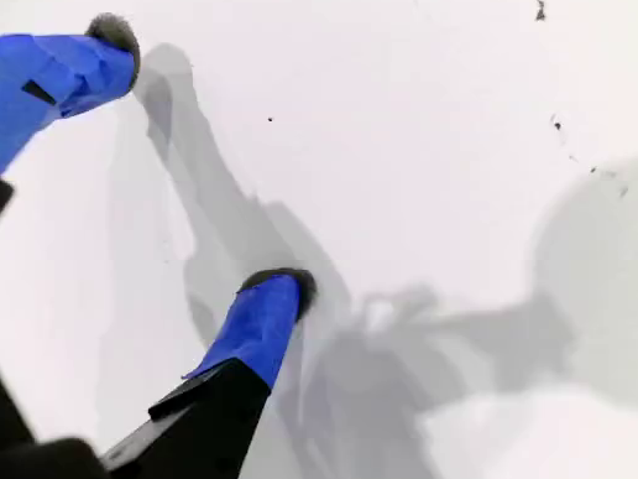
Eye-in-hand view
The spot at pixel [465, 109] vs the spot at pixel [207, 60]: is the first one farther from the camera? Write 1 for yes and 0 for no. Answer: 0
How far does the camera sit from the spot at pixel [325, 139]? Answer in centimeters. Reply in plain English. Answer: The distance from the camera to the spot at pixel [325, 139] comes out to 11.8cm.
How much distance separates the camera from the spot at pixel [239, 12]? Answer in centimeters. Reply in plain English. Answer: The spot at pixel [239, 12] sits 12.0cm from the camera.
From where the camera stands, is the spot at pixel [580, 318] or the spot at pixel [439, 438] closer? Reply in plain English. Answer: Of the spot at pixel [439, 438] and the spot at pixel [580, 318], the one nearer the lens is the spot at pixel [580, 318].
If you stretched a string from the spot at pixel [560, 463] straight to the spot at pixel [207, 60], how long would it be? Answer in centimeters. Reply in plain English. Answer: The straight-line distance between the spot at pixel [560, 463] and the spot at pixel [207, 60] is 11.3cm.
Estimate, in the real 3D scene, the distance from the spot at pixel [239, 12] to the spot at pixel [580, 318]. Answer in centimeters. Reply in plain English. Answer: The distance separating the spot at pixel [239, 12] and the spot at pixel [580, 318] is roughly 9.2cm.
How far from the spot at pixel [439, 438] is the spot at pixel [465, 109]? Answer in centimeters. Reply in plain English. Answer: The Euclidean distance from the spot at pixel [465, 109] to the spot at pixel [439, 438] measures 7.0cm.
